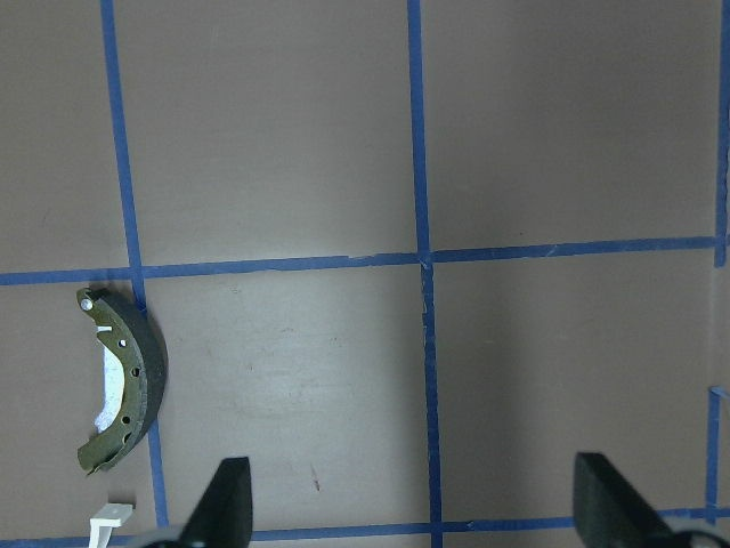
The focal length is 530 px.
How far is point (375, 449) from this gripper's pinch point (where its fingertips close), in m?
0.31

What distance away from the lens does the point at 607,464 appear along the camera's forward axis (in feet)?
0.44

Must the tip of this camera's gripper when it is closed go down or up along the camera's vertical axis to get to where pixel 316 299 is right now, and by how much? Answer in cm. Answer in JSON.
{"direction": "up", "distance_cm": 3.8}

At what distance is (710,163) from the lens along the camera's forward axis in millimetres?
424

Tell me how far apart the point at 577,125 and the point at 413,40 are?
0.15 m

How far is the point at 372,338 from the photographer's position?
0.45 m

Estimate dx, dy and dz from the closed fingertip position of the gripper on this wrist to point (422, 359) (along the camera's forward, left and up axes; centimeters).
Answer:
(28.8, -3.4, -1.3)

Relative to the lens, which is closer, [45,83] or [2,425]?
[45,83]

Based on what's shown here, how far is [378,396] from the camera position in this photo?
0.45m

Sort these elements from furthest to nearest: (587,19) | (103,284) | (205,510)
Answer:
(103,284), (587,19), (205,510)

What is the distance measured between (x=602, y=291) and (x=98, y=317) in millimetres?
414

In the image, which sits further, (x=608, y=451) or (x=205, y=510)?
(x=608, y=451)

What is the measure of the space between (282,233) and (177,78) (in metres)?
0.15

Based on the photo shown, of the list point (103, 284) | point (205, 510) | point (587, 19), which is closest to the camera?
point (205, 510)

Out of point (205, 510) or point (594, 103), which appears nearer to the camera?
point (205, 510)

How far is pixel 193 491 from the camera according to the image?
1.528ft

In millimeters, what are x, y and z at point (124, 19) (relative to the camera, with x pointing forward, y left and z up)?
(416, 192, 202)

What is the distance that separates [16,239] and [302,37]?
0.949 feet

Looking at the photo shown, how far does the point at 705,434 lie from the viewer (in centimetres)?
45.3

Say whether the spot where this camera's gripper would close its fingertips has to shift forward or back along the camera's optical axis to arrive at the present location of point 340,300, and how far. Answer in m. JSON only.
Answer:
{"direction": "forward", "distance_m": 0.282}

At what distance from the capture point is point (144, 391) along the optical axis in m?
0.43

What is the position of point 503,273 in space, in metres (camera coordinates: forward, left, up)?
(0.438, -0.112, 0.002)

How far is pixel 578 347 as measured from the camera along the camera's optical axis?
44.5 centimetres

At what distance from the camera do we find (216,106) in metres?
0.42

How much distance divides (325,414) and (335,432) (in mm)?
18

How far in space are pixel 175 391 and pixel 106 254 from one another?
0.13 m

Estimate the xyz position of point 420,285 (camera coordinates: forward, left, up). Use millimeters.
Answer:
(440, -43, -8)
